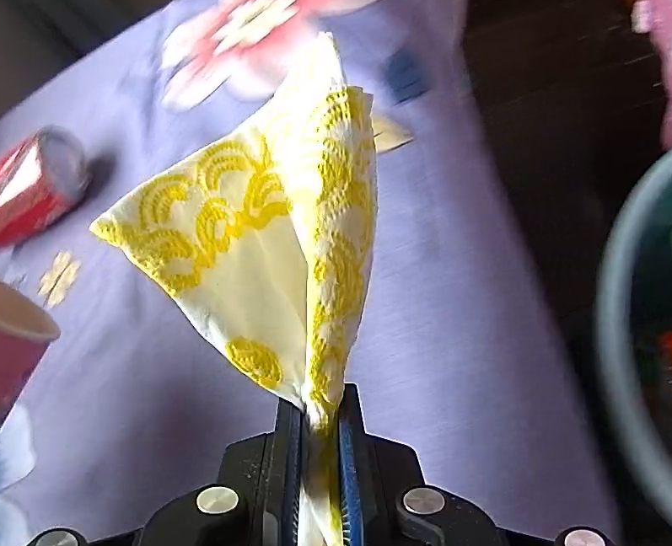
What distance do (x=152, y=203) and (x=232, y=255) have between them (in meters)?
0.022

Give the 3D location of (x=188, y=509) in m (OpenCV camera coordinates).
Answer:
(-0.023, 0.037, 0.072)

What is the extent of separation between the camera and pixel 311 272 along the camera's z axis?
0.103 m

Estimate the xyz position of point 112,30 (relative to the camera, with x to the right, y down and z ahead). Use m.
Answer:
(-0.446, -0.489, 0.895)

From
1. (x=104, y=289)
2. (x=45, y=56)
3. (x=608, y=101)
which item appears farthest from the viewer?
(x=45, y=56)

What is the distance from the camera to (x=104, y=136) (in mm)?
347

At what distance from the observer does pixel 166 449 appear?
22.1cm

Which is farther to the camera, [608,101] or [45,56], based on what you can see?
[45,56]

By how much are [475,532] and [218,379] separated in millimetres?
174

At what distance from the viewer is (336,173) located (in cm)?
10.3

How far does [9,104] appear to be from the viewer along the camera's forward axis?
2.585 ft

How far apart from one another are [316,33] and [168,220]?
0.223m

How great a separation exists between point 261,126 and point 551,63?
3.010 feet

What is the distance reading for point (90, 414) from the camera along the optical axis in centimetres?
24.8

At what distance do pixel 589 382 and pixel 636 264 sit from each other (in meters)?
0.066

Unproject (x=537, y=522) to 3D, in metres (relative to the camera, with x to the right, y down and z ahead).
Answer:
(0.071, 0.088, 0.158)

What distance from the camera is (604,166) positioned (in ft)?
2.403

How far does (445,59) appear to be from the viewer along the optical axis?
0.316 m

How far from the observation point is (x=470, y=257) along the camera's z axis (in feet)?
0.678

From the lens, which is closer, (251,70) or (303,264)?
(303,264)

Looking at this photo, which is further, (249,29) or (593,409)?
(249,29)

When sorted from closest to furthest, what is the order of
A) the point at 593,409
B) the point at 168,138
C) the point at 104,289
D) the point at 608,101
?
the point at 593,409, the point at 104,289, the point at 168,138, the point at 608,101

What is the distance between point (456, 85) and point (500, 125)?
1.989ft
